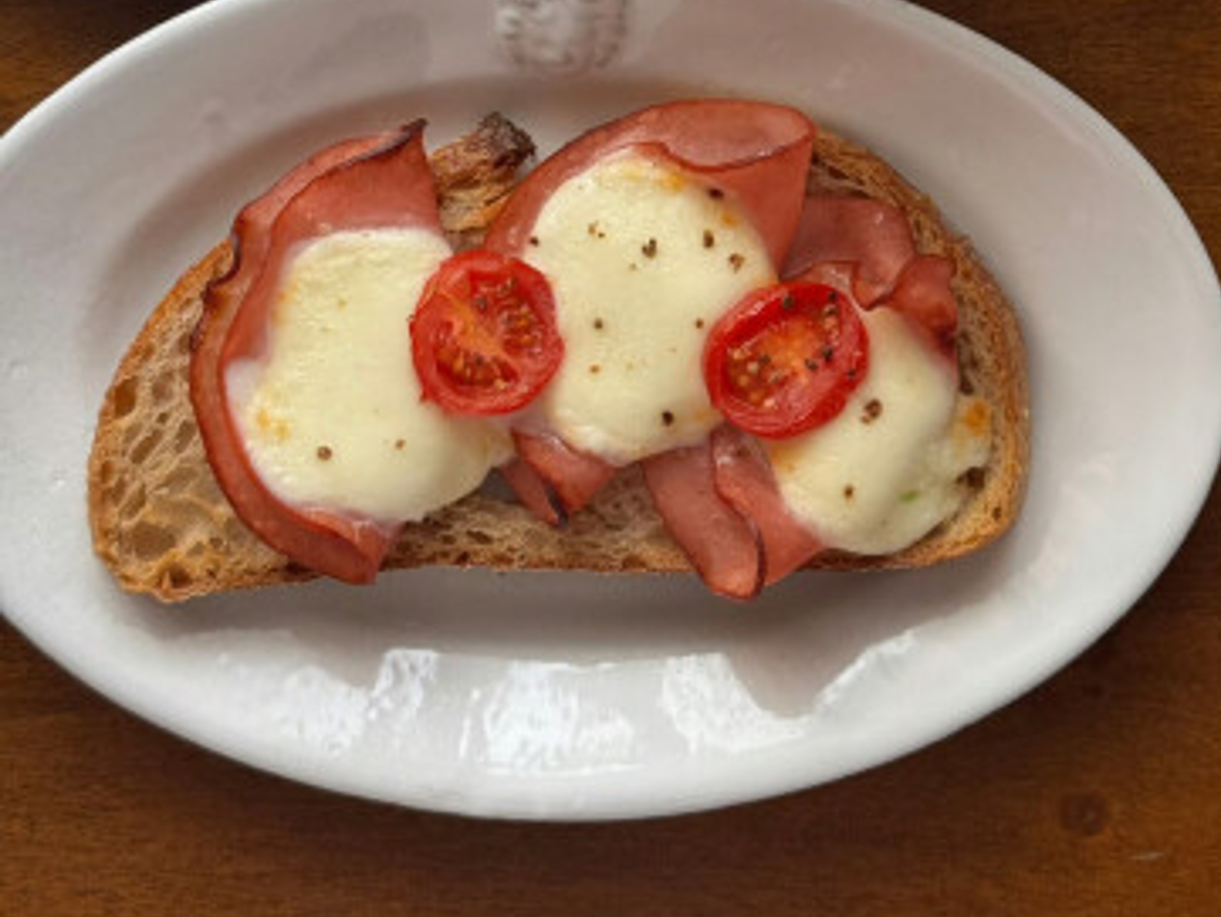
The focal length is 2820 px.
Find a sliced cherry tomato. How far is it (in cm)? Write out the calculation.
Location: (485, 336)
Endpoints: (478, 414), (492, 252)
Size in the image = √((492 - 478)² + (414 - 252)²) = 163 px
True size ≈ 2.8 cm
Depth = focal length × true size / size in the image = 2820 × 2.8 / 163 = 48.4 cm
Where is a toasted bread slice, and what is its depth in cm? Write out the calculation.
Location: (495, 529)
Endpoints: (89, 482), (1023, 360)
Size in the image = √((1023 - 89)² + (482 - 360)²) = 942 px
True size ≈ 17.0 cm
Depth = focal length × true size / size in the image = 2820 × 17.0 / 942 = 50.9 cm
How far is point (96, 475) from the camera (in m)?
0.51
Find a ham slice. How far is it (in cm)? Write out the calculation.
Location: (248, 309)
Endpoints: (262, 539), (333, 147)
Size in the image = √((333 - 262)² + (539 - 147)²) = 398 px
True size ≈ 7.0 cm
Depth = focal length × true size / size in the image = 2820 × 7.0 / 398 = 49.6 cm
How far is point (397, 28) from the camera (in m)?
0.51
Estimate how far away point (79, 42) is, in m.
0.52
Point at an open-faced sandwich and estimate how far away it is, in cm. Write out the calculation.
Location: (569, 367)
Endpoints: (103, 407), (1016, 333)
Size in the image = √((1016 - 103)² + (407 - 333)²) = 916 px
True size ≈ 16.0 cm
Depth = focal length × true size / size in the image = 2820 × 16.0 / 916 = 49.3 cm
